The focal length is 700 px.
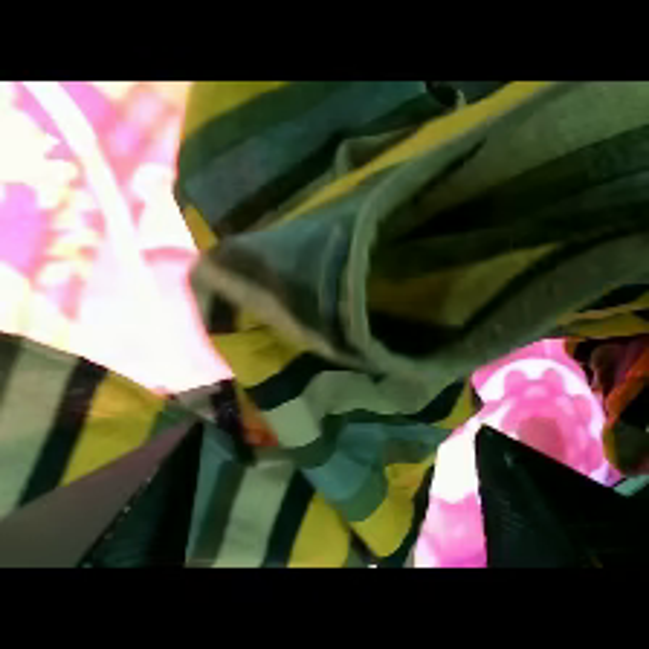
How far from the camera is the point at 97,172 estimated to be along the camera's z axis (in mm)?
337

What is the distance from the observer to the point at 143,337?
1.112ft

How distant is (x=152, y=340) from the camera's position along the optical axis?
340 mm

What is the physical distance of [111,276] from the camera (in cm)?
33.8
